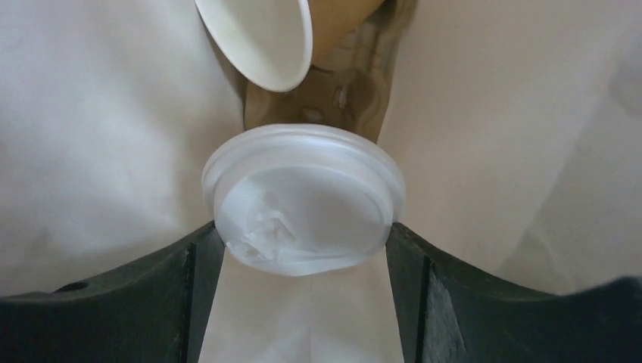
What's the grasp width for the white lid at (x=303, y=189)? 3.0 in
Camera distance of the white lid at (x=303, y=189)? 4.9 in
